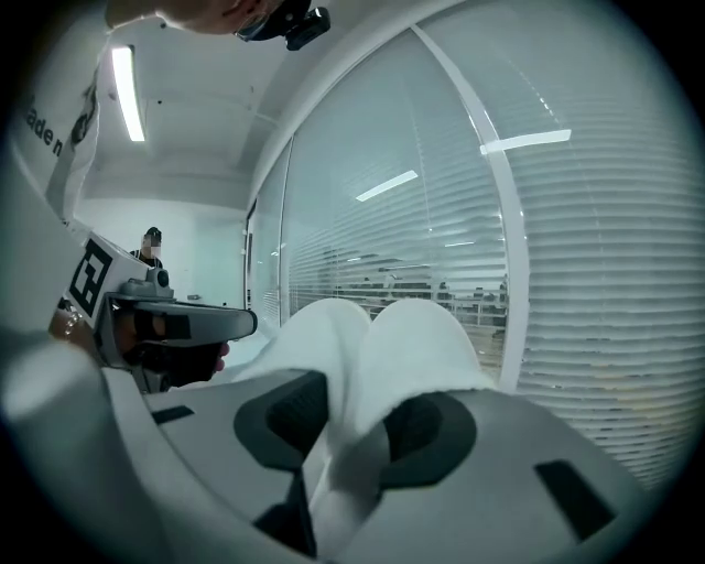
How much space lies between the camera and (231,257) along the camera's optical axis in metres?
2.217

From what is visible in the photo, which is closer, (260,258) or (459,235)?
(459,235)

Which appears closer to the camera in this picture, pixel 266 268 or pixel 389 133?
pixel 389 133

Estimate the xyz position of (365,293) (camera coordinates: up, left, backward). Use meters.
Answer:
(-0.034, -0.024, -0.492)

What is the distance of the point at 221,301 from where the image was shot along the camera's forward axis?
2.119 metres

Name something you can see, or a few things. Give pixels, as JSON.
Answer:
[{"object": "slippers", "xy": [380, 342]}]

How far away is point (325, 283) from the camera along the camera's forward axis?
0.634 metres

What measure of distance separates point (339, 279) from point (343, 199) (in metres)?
0.287

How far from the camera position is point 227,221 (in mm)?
2144

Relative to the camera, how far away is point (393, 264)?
16.55 inches

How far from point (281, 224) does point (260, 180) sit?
1272 mm

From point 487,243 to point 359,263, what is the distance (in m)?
0.341

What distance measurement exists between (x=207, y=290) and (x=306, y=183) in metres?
2.399

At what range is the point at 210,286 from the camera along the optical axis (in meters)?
2.010

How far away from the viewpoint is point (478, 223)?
27.1cm

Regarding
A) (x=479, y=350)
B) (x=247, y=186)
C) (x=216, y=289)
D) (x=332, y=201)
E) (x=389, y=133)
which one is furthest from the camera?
(x=247, y=186)

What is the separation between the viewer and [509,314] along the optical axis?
0.734 feet

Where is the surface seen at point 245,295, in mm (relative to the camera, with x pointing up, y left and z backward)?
(-216, 1796, -2354)
